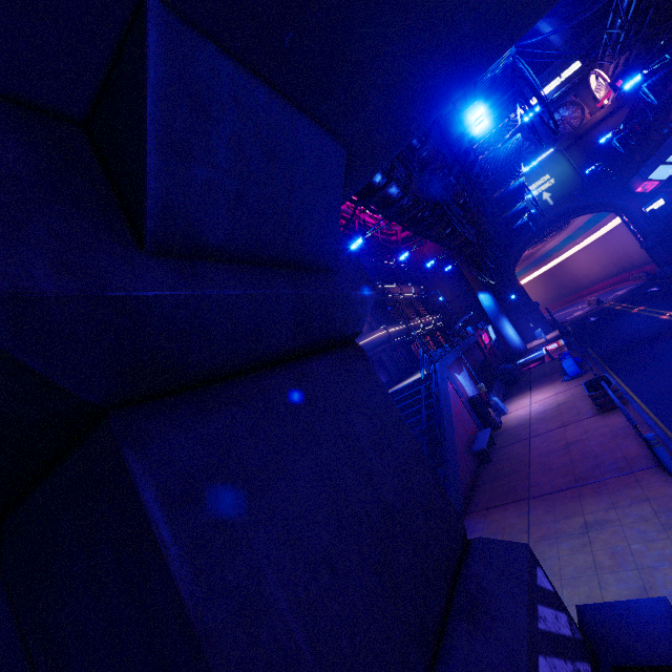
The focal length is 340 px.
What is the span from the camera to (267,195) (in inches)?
78.4

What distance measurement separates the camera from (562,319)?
48156 millimetres

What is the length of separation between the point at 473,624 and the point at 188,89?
3.29 m

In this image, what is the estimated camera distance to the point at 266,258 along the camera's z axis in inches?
82.3

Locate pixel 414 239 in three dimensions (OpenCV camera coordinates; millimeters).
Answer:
(8927, -10964, 38344)

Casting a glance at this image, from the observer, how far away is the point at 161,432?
1358mm

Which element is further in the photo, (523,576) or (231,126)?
(523,576)

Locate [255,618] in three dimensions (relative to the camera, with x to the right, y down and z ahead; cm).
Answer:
(-30, 107, 127)

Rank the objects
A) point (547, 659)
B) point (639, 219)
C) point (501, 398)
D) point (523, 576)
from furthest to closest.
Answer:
1. point (639, 219)
2. point (501, 398)
3. point (523, 576)
4. point (547, 659)

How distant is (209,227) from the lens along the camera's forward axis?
1693mm

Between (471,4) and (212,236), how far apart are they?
2104 mm

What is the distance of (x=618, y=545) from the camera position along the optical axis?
23.4 feet

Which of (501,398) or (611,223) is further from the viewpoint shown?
(611,223)

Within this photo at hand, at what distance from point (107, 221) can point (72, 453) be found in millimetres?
1017

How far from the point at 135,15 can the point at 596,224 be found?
61.4 m

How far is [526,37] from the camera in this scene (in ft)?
160

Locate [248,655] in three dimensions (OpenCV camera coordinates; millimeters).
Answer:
(-310, 1132, 1189)

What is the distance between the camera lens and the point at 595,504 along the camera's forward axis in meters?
8.66

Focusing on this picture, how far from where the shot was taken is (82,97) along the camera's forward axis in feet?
4.77

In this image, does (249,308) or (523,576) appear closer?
(249,308)

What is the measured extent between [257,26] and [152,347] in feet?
5.04

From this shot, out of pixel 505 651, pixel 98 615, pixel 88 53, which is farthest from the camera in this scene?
pixel 505 651

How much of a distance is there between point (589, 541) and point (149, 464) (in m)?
10.0
